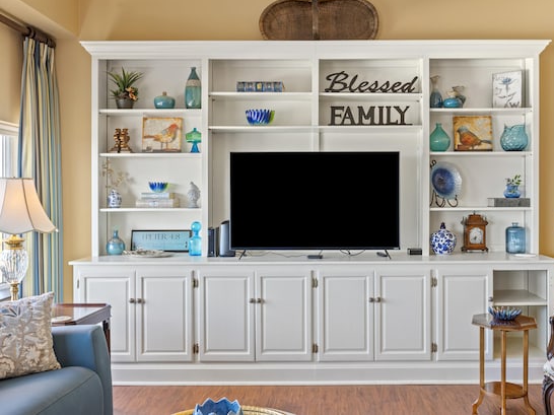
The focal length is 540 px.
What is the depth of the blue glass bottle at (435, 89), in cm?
414.5
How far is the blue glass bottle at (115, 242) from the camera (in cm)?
413.7
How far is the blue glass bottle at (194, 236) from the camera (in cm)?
409.0
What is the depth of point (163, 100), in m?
4.109
